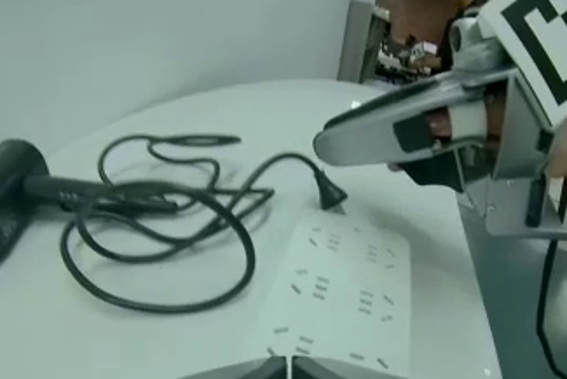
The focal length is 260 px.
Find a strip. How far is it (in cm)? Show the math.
Location: (342, 289)
Edge pixels: (275, 278), (410, 301)
Apparent size = √((410 − 275)² + (301 − 278)²) = 137 px
Real size ≈ 9.2 cm
Distance = focal length × real size / apparent size = 260 × 9.2 / 137 = 17.5 cm
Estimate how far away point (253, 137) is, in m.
0.371
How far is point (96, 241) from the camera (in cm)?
20.1
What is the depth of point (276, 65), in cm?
83.5
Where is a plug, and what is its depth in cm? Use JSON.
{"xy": [328, 194], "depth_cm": 26.0}
